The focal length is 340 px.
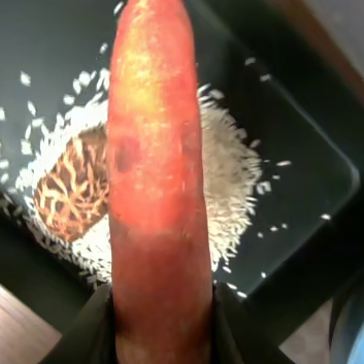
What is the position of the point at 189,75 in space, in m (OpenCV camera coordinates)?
(0.002, -0.025, 0.079)

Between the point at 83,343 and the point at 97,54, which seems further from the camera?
the point at 97,54

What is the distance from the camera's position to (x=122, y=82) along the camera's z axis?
7.6 centimetres

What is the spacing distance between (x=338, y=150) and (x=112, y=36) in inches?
5.80

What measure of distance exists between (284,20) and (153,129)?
0.403 feet

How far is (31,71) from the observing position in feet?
0.598

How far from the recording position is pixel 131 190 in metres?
0.075

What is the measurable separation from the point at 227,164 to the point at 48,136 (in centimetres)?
10.5

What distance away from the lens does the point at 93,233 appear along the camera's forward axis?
0.198 meters

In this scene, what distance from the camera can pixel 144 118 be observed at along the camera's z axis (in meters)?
0.074

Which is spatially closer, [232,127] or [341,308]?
[232,127]

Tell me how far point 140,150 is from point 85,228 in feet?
0.384

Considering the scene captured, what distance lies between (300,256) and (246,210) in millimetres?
45

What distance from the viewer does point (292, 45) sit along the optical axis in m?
0.169

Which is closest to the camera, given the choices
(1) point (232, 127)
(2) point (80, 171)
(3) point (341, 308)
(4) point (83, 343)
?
(4) point (83, 343)

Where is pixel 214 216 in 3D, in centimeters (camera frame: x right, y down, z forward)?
(2.0, 2.1, 20.4)

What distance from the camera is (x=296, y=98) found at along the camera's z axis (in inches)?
7.69

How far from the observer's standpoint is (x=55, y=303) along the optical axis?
178 millimetres

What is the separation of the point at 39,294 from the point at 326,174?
0.178 metres

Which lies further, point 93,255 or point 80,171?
point 93,255

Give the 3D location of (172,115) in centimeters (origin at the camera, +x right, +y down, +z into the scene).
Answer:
(-0.2, -1.5, 7.5)

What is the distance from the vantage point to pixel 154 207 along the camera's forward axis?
0.243ft

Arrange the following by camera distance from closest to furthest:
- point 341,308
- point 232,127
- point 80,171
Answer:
point 80,171 → point 232,127 → point 341,308
